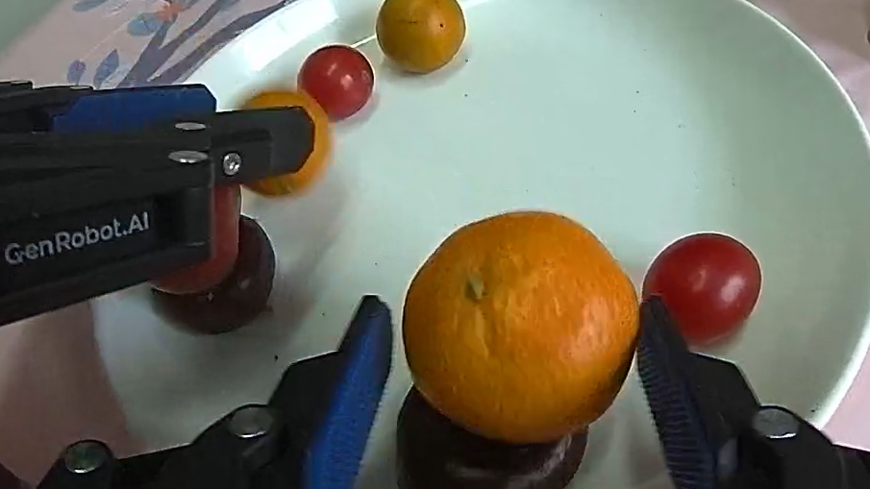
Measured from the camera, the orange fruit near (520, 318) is 93 millimeters away.
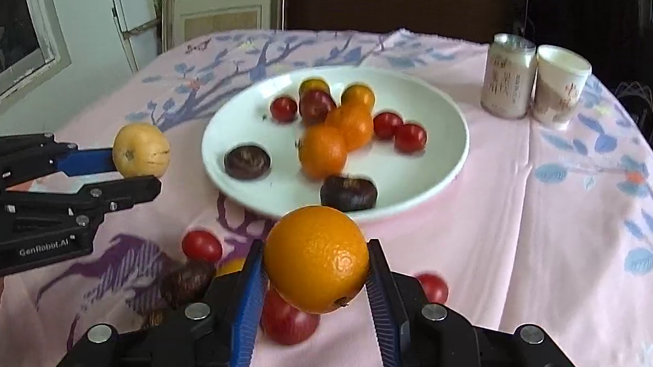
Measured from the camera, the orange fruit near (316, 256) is 101 millimeters away.
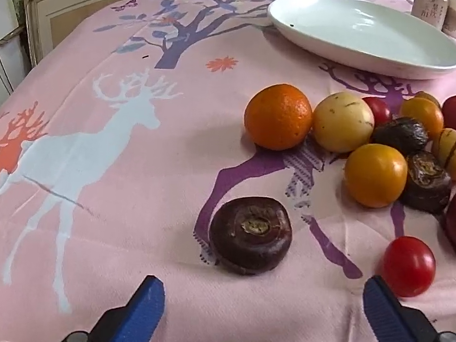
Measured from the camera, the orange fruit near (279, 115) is 174 millimeters away.
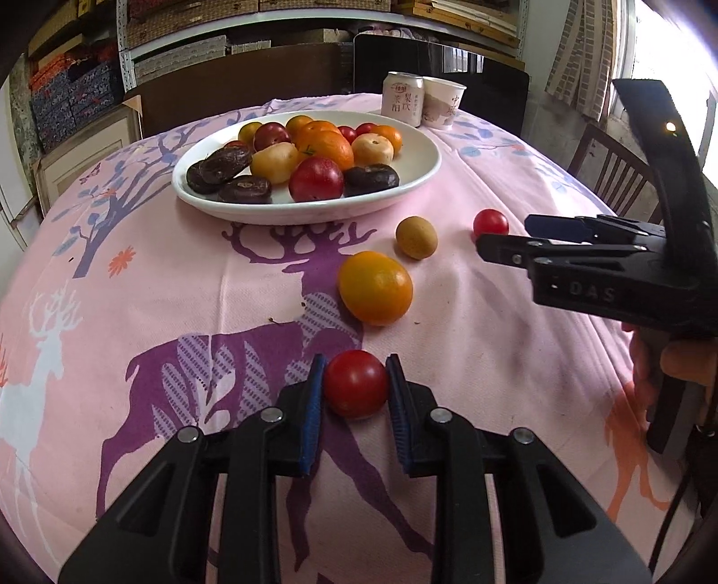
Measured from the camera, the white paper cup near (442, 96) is 324 millimeters away.
